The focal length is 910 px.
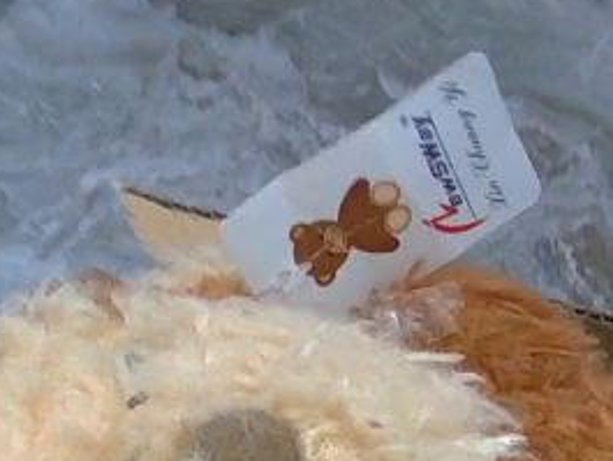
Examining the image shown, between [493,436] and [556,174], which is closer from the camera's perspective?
[493,436]

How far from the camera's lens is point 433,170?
15.8 centimetres

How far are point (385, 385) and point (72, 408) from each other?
1.32 inches

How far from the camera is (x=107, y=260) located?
55.6cm

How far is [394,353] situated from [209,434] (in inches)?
0.97

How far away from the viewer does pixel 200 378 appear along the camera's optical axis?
9.6cm

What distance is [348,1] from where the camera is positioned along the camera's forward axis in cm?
60.0

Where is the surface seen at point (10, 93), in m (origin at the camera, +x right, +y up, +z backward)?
(-0.214, 0.098, -0.661)

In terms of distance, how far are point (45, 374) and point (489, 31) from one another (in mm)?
490

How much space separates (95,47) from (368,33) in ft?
0.672

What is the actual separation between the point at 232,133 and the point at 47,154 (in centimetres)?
13.6

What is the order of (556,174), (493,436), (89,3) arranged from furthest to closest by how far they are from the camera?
(89,3), (556,174), (493,436)

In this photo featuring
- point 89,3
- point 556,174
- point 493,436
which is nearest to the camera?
point 493,436

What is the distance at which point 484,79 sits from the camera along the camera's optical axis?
0.517ft

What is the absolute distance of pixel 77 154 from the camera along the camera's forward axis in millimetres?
609

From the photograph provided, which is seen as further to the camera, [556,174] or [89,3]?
[89,3]

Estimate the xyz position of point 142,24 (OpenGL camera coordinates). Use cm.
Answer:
(-11.6, 14.6, -65.2)

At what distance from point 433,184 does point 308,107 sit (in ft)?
1.356

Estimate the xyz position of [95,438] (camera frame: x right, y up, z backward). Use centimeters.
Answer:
(-2.2, -2.2, -9.3)

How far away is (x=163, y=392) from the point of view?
9.5 centimetres

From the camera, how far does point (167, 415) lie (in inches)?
3.64

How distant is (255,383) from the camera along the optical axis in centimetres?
9.5
